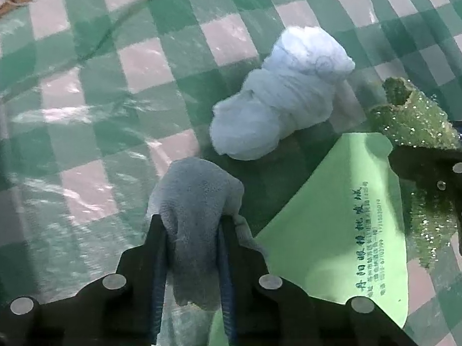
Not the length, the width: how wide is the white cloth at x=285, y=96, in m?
0.043m.
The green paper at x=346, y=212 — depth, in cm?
16.8cm.
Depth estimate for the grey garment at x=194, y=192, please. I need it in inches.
4.4in.
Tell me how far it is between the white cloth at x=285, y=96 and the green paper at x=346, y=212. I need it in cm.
8.5cm.
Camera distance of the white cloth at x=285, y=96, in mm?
149mm.
